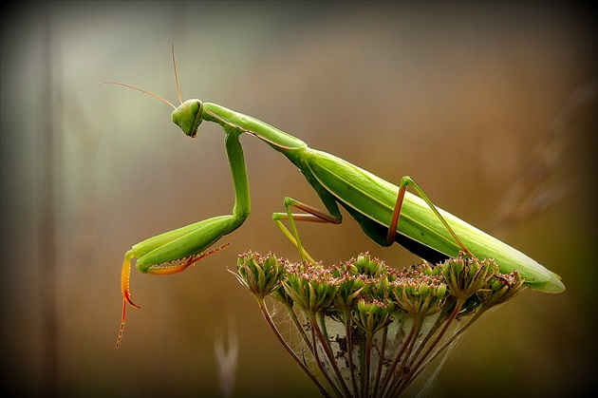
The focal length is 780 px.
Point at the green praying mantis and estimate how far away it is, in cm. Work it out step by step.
Position in the image: (334, 191)
Edge pixels: (121, 85), (558, 278)
Apparent size = sqrt((558 - 121)^2 + (278 - 85)^2) = 478 px
Actual size ≈ 7.6 cm
Distance = focal length * actual size / apparent size = 780 * 7.6 / 478 = 12.4 cm
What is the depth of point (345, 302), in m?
0.103
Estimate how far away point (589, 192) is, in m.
0.173
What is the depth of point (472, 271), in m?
0.101
